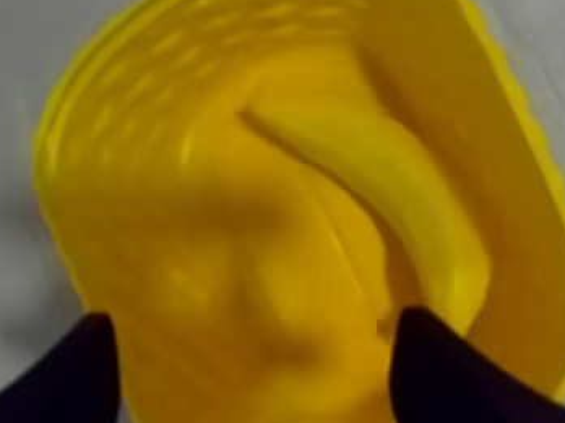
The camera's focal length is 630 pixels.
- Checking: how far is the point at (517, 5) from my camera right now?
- Looks like 12.4 inches.
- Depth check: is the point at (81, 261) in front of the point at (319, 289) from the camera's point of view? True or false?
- True.
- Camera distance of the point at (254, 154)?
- About 13.0 inches.
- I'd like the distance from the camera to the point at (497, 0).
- Roughly 12.5 inches.
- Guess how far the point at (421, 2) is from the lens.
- About 9.3 inches.
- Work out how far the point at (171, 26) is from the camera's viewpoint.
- The camera is 10.0 inches from the point at (171, 26).
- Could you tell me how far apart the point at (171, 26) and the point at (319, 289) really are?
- Just about 6.2 inches.
